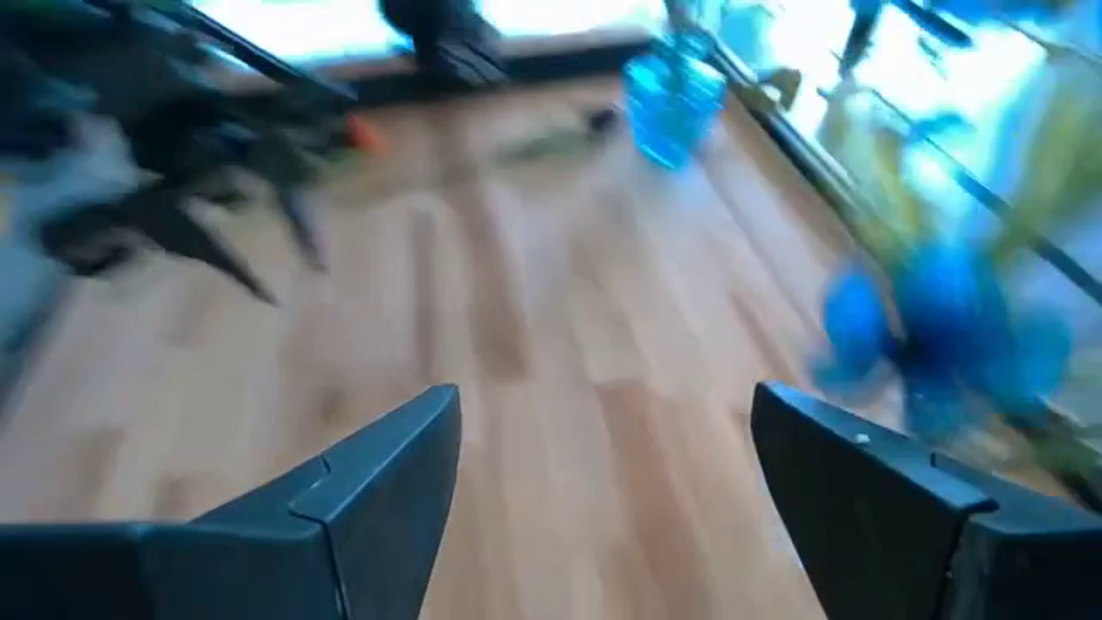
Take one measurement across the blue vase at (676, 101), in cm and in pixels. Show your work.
Actual size ≈ 10.1 cm
Edge pixels: (625, 70), (710, 122)
Size in the image = √((710 − 625)² + (122 − 70)²) = 100 px
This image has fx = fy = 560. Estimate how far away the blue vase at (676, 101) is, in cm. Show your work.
Depth = focal length × actual size ÷ size in the image = 560 × 10.1 ÷ 100 = 56.6 cm
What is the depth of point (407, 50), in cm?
68.8
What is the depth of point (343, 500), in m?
0.063
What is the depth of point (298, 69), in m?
0.663
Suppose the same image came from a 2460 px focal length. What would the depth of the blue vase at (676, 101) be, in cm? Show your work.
Depth = focal length × actual size ÷ size in the image = 2460 × 10.1 ÷ 100 = 248.5 cm
